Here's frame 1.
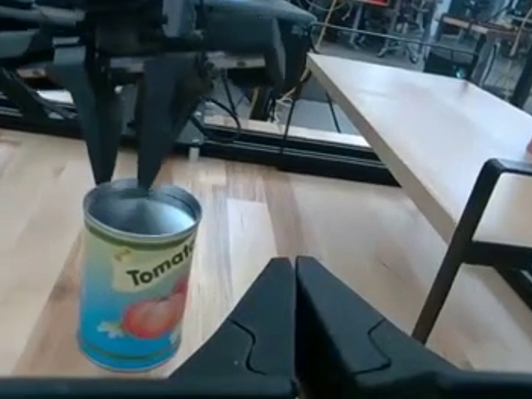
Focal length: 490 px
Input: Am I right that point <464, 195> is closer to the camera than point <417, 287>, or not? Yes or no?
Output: Yes.
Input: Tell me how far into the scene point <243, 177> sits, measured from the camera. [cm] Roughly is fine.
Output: Around 58 cm.
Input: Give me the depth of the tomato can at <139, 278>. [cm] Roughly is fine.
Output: Around 27 cm.
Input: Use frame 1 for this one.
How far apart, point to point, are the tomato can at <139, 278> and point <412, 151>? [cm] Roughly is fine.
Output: Around 18 cm.
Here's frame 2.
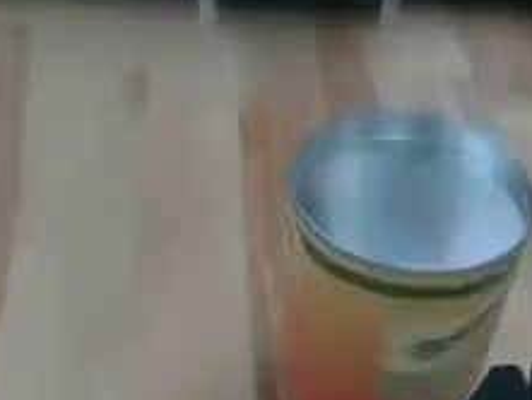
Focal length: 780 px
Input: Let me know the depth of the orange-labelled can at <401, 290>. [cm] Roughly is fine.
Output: Around 19 cm.
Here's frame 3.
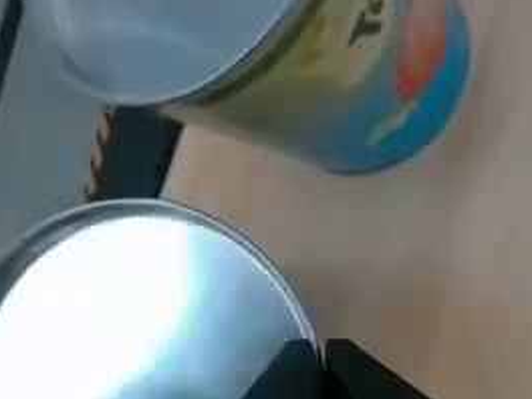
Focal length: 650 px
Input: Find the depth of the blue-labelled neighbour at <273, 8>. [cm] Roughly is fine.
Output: Around 11 cm.
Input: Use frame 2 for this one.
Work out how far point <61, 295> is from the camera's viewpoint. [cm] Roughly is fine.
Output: Around 31 cm.
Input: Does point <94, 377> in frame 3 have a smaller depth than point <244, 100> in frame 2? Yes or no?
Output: Yes.
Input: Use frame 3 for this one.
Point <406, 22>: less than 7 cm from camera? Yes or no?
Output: No.
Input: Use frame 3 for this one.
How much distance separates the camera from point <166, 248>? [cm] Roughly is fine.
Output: Around 12 cm.
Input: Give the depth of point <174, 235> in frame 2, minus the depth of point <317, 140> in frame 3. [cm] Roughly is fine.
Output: 18 cm.
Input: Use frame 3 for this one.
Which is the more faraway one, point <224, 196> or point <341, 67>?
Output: Point <224, 196>.
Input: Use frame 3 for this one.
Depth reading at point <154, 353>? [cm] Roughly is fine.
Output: Around 12 cm.
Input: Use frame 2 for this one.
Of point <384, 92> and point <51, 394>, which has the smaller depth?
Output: Point <51, 394>.
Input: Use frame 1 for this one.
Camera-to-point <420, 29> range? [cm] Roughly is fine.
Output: Around 467 cm.
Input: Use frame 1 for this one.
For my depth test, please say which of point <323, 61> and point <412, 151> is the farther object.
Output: Point <323, 61>.
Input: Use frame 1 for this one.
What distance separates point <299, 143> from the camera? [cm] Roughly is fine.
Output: Around 66 cm.
